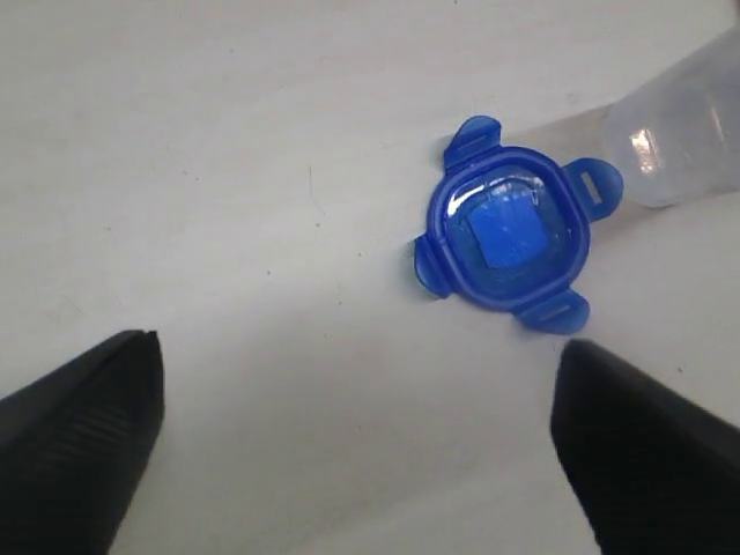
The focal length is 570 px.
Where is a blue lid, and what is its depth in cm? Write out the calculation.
Pixel: (504, 242)
Endpoints: (432, 197), (587, 248)
Apparent span = √((587 − 432)² + (248 − 197)²) = 163 px
Actual span ≈ 8.6 cm
Depth = focal length × actual span ÷ apparent span = 570 × 8.6 ÷ 163 = 30.1 cm
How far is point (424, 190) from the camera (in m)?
0.302
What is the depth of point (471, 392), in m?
0.295
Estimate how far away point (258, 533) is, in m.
0.274
